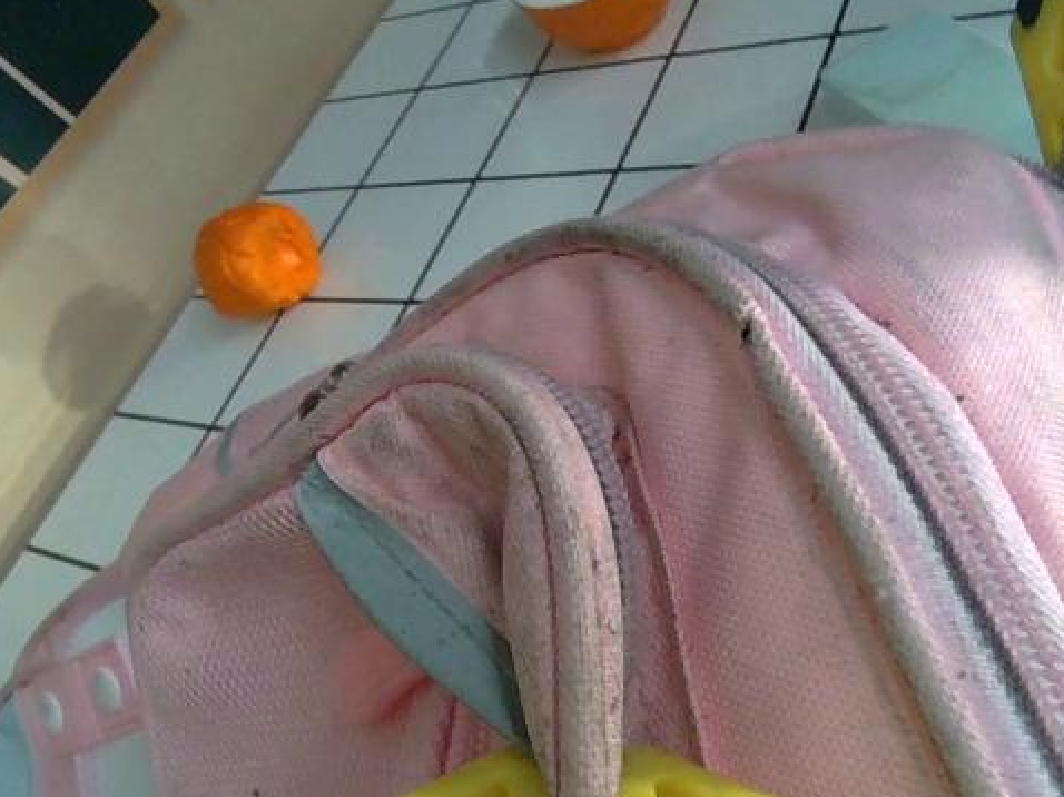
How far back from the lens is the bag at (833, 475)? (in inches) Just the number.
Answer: 3.6
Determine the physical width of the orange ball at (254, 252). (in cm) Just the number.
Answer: 7.4
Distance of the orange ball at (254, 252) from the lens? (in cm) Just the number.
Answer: 51.5
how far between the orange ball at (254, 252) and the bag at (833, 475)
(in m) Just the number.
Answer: 0.490
